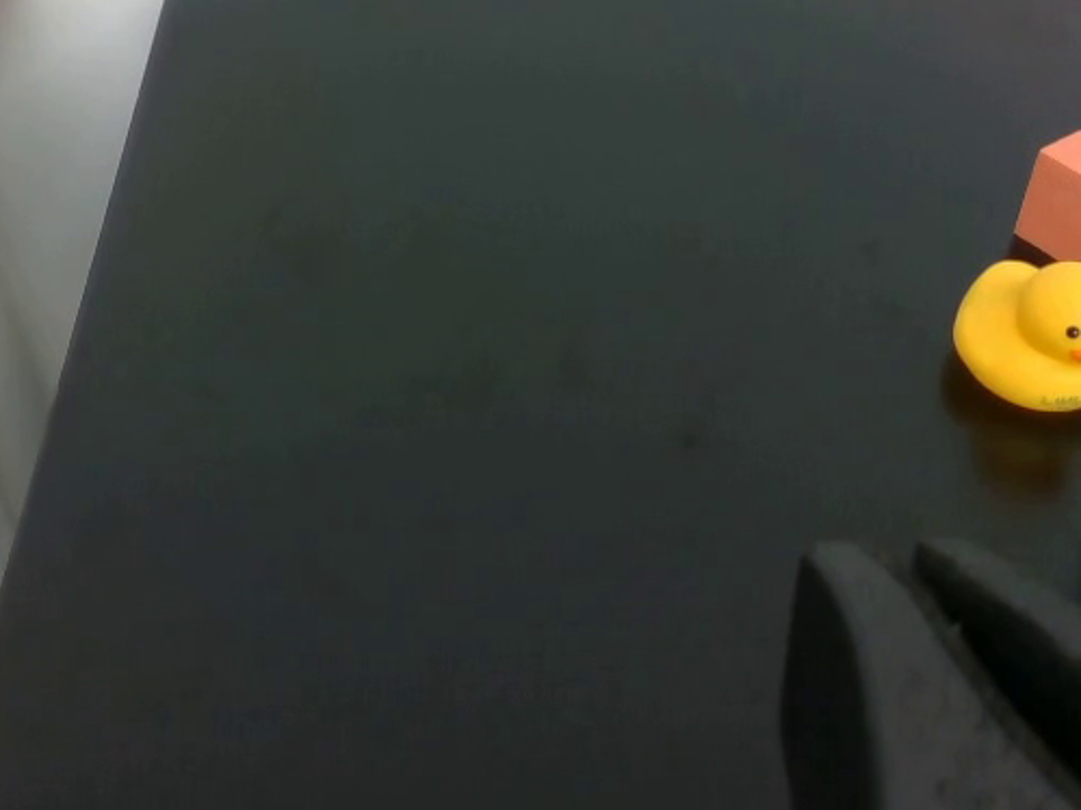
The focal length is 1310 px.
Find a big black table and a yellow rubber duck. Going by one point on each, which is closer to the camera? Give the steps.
Big black table: pixel (518, 334), depth: about 48.6 cm
Yellow rubber duck: pixel (1021, 338), depth: about 43.2 cm
Comparison: 43.2 < 48.6
Answer: yellow rubber duck
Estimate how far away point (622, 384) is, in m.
0.463
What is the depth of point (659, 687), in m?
0.370
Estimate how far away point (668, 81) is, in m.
0.613
